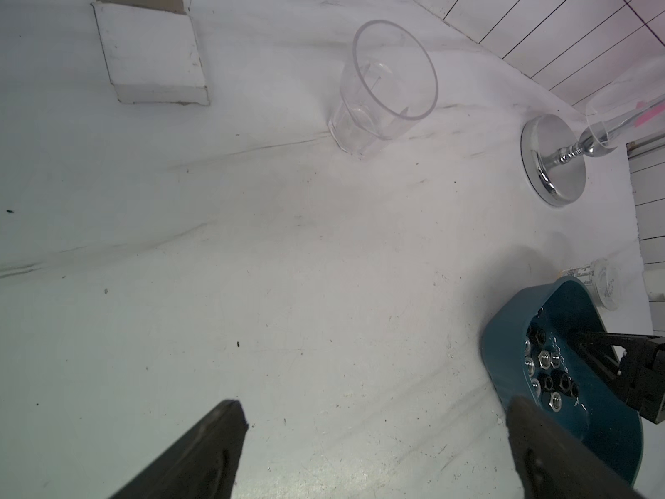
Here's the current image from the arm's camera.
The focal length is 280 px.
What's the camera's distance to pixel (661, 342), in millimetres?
By my estimate, pixel (661, 342) is 244 mm from the camera.
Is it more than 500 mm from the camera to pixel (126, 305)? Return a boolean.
False
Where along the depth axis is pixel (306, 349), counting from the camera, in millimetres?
Seen from the camera, pixel (306, 349) lies at a depth of 252 mm.
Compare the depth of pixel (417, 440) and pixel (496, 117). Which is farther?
Between pixel (417, 440) and pixel (496, 117), the one lying at greater depth is pixel (496, 117).
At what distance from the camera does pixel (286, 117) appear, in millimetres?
Along the camera's viewing axis, pixel (286, 117) is 279 mm out.
